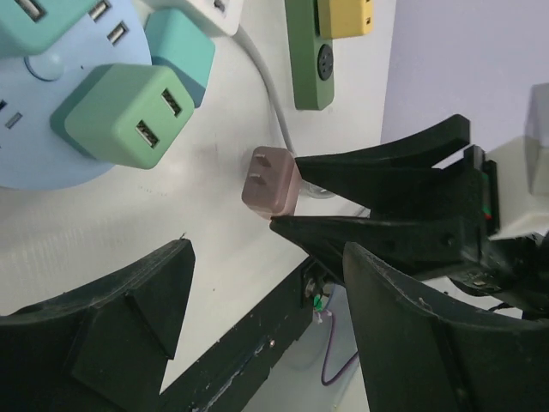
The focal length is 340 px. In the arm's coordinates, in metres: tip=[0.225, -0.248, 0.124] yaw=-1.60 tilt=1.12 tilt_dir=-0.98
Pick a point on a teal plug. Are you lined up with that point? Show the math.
Teal plug: pixel (180, 47)
Where the gripper would land if it went straight down: (111, 202)
Error right in the picture ~ 0.040 m
Error up in the picture ~ 0.089 m
Picture right, in the arm's axes = (cos(yaw), sin(yaw)) = (cos(-1.60), sin(-1.60)) = (-0.029, -1.000)
Picture up, in the arm's axes = (-sin(yaw), cos(yaw)) = (1.000, -0.029)
Move = error right * picture right + error up * picture up = 0.040 * (-0.029, -1.000) + 0.089 * (1.000, -0.029) = (0.088, -0.043) m
Target = tip + move = (0.225, -0.248) + (0.088, -0.043) = (0.313, -0.291) m
Length of the move = sqrt(0.088**2 + (-0.043)**2) = 0.098 m
Lined up (within 0.02 m)? 0.098 >= 0.02, so no
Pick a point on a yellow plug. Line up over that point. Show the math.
Yellow plug: pixel (341, 17)
Where the gripper would land if it went straight down: (111, 202)
Error right in the picture ~ 0.209 m
Error up in the picture ~ 0.128 m
Picture right, in the arm's axes = (cos(yaw), sin(yaw)) = (cos(-1.60), sin(-1.60)) = (-0.029, -1.000)
Picture up, in the arm's axes = (-sin(yaw), cos(yaw)) = (1.000, -0.029)
Move = error right * picture right + error up * picture up = 0.209 * (-0.029, -1.000) + 0.128 * (1.000, -0.029) = (0.122, -0.213) m
Target = tip + move = (0.225, -0.248) + (0.122, -0.213) = (0.347, -0.461) m
Length of the move = sqrt(0.122**2 + (-0.213)**2) = 0.245 m
Already lined up (within 0.02 m)? 0.245 >= 0.02, so no
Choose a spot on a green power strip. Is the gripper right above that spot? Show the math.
Green power strip: pixel (311, 55)
Where the gripper would land if it went straight down: (111, 202)
Error right in the picture ~ 0.216 m
Error up in the picture ~ 0.098 m
Picture right, in the arm's axes = (cos(yaw), sin(yaw)) = (cos(-1.60), sin(-1.60)) = (-0.029, -1.000)
Picture up, in the arm's axes = (-sin(yaw), cos(yaw)) = (1.000, -0.029)
Move = error right * picture right + error up * picture up = 0.216 * (-0.029, -1.000) + 0.098 * (1.000, -0.029) = (0.092, -0.219) m
Target = tip + move = (0.225, -0.248) + (0.092, -0.219) = (0.317, -0.467) m
Length of the move = sqrt(0.092**2 + (-0.219)**2) = 0.238 m
Lined up (within 0.02 m)? 0.238 >= 0.02, so no
